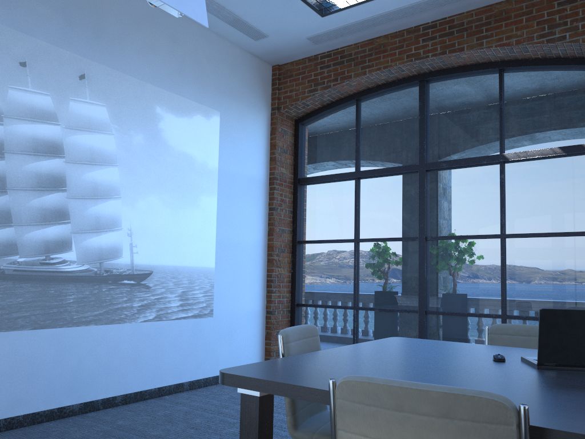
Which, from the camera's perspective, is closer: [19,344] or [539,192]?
[19,344]

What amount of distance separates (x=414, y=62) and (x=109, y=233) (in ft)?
12.1

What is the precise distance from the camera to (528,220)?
17.0 ft

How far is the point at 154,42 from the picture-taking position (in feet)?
16.8

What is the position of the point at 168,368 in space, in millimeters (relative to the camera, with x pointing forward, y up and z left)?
(5150, -1309, 1258)

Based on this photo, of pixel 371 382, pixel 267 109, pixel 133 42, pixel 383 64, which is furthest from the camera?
pixel 267 109

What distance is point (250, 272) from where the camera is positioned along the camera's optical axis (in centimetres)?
623

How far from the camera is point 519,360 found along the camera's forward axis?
2567mm

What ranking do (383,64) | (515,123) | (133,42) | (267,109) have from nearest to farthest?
(133,42) → (515,123) → (383,64) → (267,109)

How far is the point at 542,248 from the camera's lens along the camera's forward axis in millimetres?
5071

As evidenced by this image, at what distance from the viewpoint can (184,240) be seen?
5.37m

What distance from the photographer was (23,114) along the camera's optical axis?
403cm

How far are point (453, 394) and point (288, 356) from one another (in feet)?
4.97

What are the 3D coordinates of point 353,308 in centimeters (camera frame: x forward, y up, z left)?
(621, -84, -75)

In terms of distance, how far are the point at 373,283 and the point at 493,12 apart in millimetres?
3170

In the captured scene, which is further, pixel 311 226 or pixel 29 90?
pixel 311 226

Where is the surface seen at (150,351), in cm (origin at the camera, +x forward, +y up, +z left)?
(497, -110, 139)

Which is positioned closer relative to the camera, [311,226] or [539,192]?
[539,192]

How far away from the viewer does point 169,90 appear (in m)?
5.26

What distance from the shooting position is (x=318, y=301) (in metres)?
6.56

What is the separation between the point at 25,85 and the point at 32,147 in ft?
1.62

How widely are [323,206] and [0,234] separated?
3.84 metres

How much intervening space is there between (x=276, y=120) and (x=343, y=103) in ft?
2.88
